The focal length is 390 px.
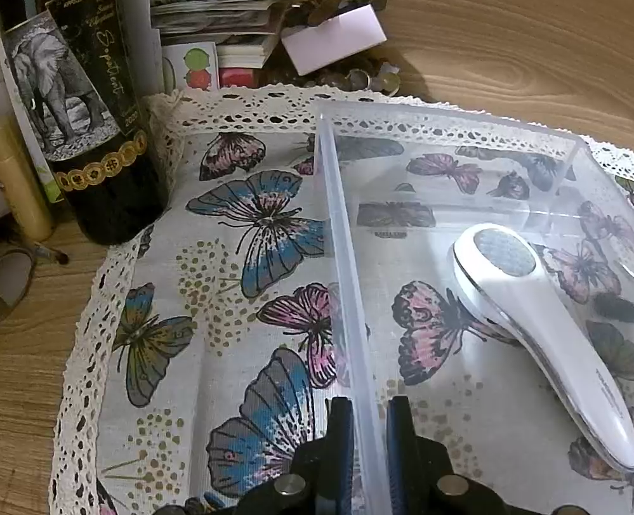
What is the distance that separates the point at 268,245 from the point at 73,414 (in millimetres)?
140

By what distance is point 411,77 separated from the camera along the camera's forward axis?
0.353 meters

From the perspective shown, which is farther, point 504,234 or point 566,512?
point 504,234

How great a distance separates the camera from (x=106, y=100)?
177 mm

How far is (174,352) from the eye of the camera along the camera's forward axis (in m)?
0.177

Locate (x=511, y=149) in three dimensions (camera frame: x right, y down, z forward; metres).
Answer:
(0.110, -0.067, 0.201)

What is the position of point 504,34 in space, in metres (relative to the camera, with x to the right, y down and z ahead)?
(0.173, -0.231, 0.310)

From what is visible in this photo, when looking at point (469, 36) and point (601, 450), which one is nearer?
point (601, 450)

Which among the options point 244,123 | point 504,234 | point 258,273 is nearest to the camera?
point 504,234

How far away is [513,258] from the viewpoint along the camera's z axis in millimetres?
171

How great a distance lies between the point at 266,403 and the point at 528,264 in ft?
0.455

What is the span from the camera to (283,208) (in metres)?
0.241

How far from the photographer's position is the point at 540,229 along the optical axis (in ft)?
0.778

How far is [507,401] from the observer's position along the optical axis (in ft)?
0.522

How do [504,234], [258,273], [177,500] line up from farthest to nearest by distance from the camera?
[258,273]
[504,234]
[177,500]

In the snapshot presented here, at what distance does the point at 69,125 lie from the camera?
0.170m

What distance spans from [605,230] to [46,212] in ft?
1.202

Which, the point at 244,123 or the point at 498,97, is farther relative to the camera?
the point at 498,97

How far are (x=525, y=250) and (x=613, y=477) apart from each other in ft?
0.419

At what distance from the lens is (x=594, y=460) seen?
13.4cm

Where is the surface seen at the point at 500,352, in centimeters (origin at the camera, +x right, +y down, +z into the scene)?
(9.2, 4.7, 17.7)

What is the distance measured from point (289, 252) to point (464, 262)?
0.095 meters

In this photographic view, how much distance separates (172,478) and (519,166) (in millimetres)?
245
